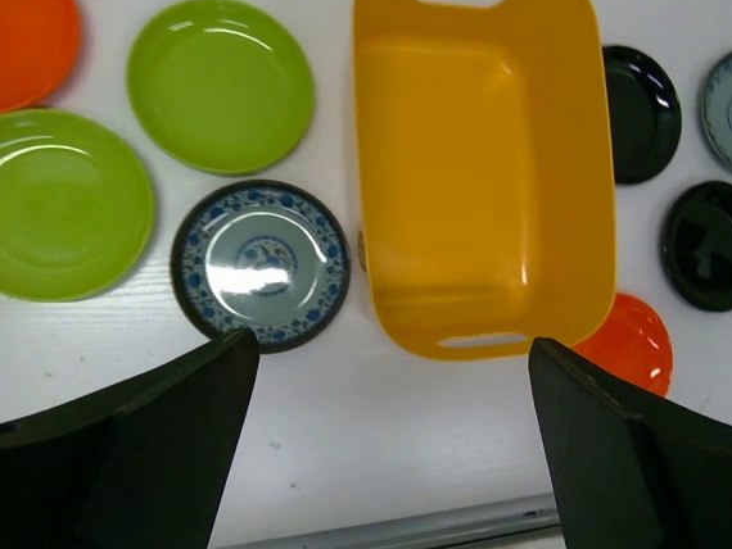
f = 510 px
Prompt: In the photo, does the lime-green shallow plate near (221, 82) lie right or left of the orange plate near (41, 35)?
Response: right

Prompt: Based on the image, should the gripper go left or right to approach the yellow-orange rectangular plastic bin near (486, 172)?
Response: right

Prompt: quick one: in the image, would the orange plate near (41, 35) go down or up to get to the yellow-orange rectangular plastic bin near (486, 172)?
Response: down

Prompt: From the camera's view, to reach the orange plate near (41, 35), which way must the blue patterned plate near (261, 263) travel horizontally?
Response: left

